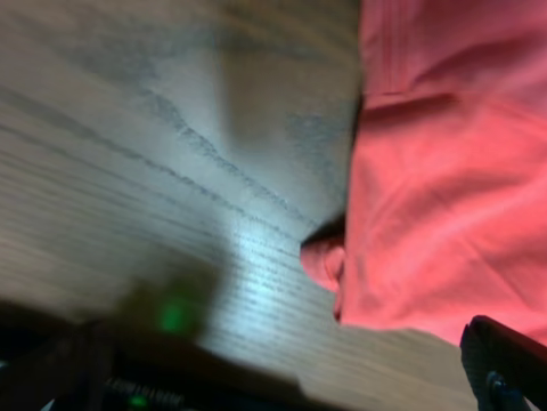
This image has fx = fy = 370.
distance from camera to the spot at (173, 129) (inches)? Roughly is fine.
It's 7 in away.

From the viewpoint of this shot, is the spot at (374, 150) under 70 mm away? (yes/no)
no

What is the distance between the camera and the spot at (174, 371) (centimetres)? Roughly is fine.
It's 24 cm away.

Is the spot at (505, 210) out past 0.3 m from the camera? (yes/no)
no

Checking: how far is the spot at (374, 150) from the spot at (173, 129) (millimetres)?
The distance is about 94 mm.

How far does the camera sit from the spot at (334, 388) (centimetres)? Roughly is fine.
That's 24 cm.

